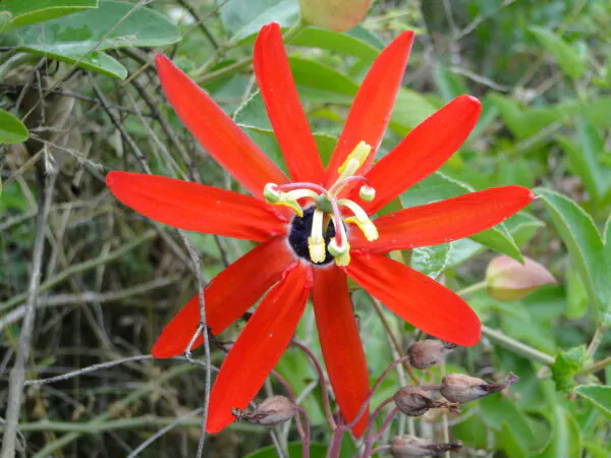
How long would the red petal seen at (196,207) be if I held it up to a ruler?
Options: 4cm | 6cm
4cm
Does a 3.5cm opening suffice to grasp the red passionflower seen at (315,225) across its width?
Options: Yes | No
No
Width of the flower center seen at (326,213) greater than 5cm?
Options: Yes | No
No
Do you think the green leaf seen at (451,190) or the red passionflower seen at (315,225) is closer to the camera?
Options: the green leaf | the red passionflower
the red passionflower
